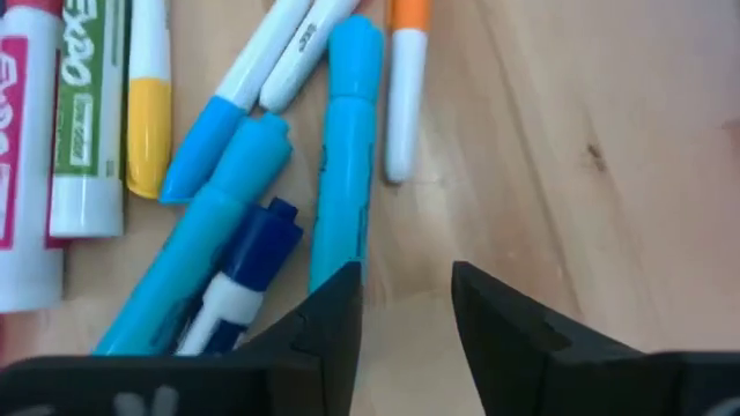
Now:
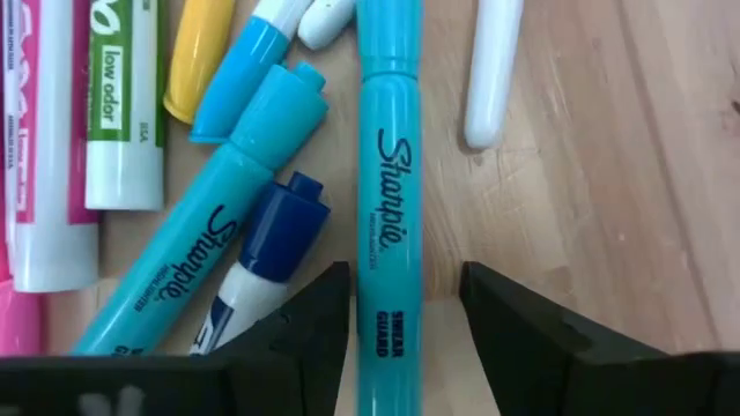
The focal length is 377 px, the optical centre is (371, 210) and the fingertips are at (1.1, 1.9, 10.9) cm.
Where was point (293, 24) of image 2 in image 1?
[251, 98]
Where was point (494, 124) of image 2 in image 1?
[408, 160]
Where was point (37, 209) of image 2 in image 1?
[16, 237]
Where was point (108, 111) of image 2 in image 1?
[77, 150]
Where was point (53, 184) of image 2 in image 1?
[32, 214]
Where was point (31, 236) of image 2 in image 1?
[8, 260]
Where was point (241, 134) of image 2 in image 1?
[221, 175]
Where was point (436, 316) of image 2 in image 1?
[371, 320]
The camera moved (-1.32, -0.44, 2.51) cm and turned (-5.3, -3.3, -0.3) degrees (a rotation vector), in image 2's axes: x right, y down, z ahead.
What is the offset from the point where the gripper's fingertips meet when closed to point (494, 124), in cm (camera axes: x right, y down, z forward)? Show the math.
Match in image 1: (408, 160)
Lens distortion: small
With the camera's turn undone = (408, 160) rotated by (5.3, 3.3, 0.3) degrees = (431, 124)
Shift in x = 431 - 494 = -63 px
Pixels from centre = 431 - 371 = 60 px
Depth = (focal length * move right - pixels from centre * move ahead) / shift = (377 * (-1.32) - 60 * 2.51) / (-63) = (-497.64 - 150.6) / (-63) = -648.24 / (-63) = 10.3 cm
Right of the camera = (x - centre x) * depth / focal length = (494 - 371) * 10.3 / 377 = 3.4 cm
Down from the camera = (y - centre y) * depth / focal length = (124 - 210) * 10.3 / 377 = -2.3 cm
Offset = (right, down, depth) - fingertips = (3.4, -2.3, 10.3) - (1.1, 1.9, 10.9) = (2.3, -4.2, -0.6) cm
Between the fingers? no
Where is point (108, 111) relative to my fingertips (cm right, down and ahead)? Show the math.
Match in image 1: (77, 150)
Lens distortion: too large to triangulate
Depth ≈ 9.1 cm
Right of the camera = (x - centre x) * depth / focal length = (108 - 371) * 9.1 / 377 = -6.3 cm
Down from the camera = (y - centre y) * depth / focal length = (111 - 210) * 9.1 / 377 = -2.4 cm
Offset = (right, down, depth) - fingertips = (-6.3, -2.4, 9.1) - (1.1, 1.9, 10.9) = (-7.4, -4.3, -1.8) cm
Between the fingers? no
